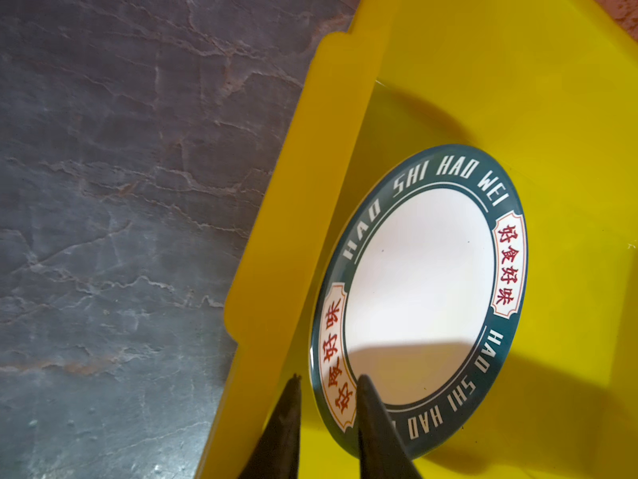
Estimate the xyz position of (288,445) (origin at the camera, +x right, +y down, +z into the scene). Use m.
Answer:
(-0.007, 0.048, 0.067)

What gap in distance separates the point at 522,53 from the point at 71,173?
0.769 ft

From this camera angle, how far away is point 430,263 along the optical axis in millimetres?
162

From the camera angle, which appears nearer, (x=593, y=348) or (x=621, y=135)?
(x=621, y=135)

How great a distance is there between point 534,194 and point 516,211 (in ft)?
0.239

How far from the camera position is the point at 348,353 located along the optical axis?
0.412 feet

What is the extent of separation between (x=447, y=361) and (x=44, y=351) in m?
0.222

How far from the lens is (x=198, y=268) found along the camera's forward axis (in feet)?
0.525

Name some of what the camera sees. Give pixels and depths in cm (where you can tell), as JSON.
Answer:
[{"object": "teal-rimmed plate", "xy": [416, 290], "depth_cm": 16.1}, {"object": "plastic bin", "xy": [280, 248]}]

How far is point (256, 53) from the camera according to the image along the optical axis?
172 mm

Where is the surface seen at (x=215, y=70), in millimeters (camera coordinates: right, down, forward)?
(-62, -96, 165)

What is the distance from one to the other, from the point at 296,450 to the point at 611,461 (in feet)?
1.020

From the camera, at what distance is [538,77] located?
0.136 meters

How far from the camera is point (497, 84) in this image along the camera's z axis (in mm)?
148

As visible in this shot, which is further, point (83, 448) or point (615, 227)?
point (615, 227)

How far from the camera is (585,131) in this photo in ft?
0.521

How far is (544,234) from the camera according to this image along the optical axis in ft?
0.727

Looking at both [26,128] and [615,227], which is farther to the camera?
[615,227]
